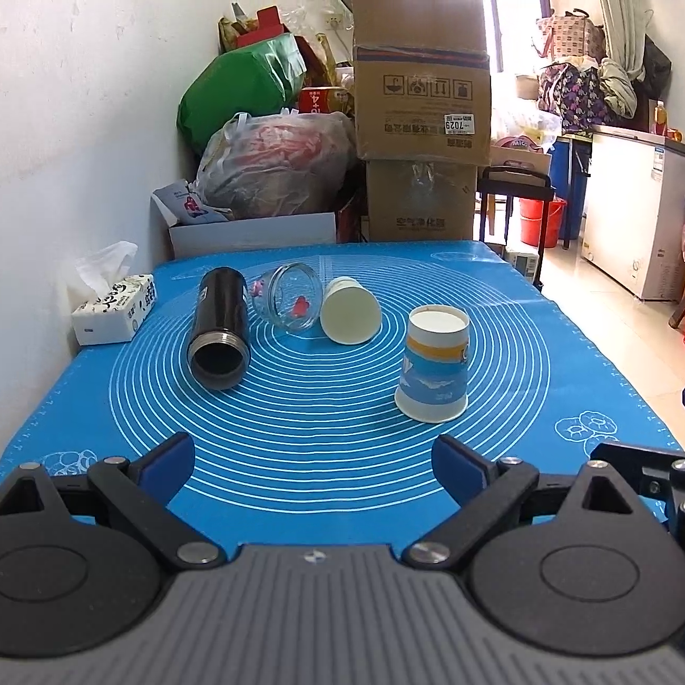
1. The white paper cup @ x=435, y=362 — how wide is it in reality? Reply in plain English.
Close to 0.056 metres.
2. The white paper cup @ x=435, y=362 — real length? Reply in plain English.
About 0.102 metres.
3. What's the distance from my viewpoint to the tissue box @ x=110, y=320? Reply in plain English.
Close to 0.479 metres.
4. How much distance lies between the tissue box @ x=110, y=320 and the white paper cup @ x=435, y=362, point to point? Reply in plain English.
My estimate is 0.414 metres.
